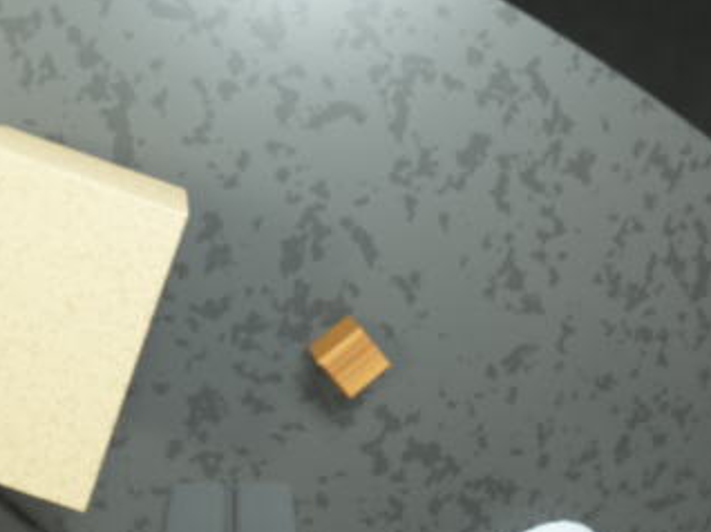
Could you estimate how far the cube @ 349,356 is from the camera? 296 millimeters
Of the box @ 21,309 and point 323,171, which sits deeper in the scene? point 323,171
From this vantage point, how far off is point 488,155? 319 millimeters
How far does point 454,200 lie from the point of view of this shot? 319 millimeters
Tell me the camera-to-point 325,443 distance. 327 millimeters
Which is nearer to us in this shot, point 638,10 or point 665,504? point 665,504
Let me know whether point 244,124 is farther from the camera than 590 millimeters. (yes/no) no
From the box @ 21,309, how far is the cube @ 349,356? 144 millimeters
